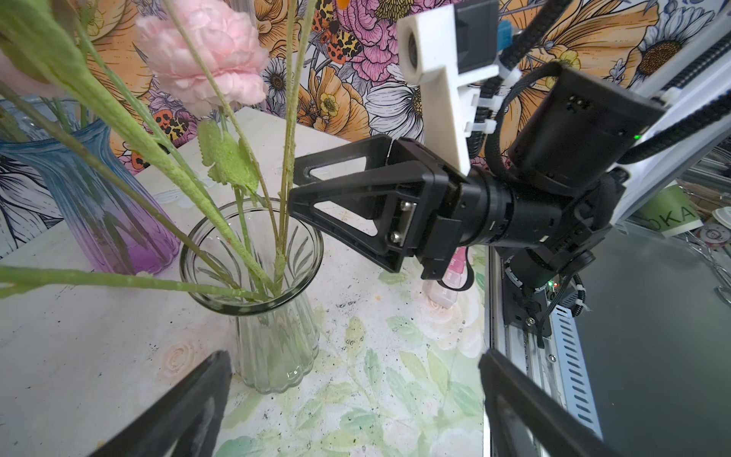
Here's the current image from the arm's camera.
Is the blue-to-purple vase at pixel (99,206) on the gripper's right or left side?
left
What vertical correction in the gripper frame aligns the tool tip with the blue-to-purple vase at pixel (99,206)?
33 mm down
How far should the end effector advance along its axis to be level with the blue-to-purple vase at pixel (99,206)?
217 mm
